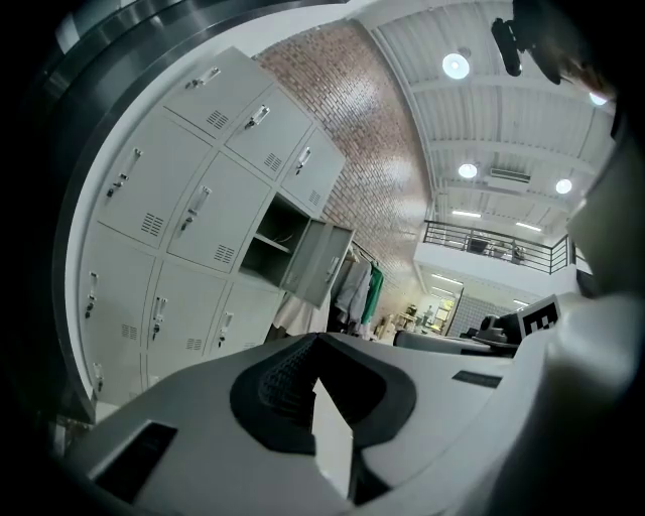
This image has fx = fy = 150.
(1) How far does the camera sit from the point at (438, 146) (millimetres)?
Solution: Roughly 3392 millimetres.
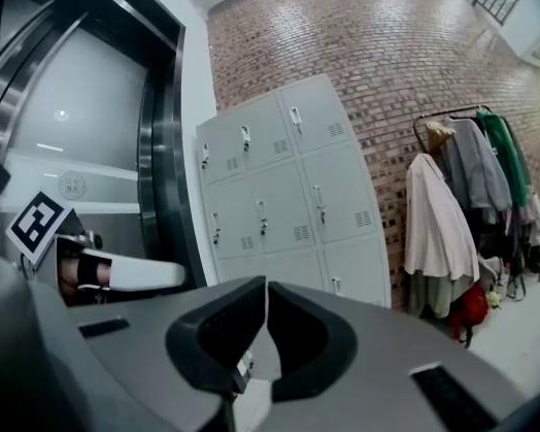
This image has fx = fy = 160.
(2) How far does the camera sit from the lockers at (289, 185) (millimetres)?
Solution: Roughly 739 millimetres.
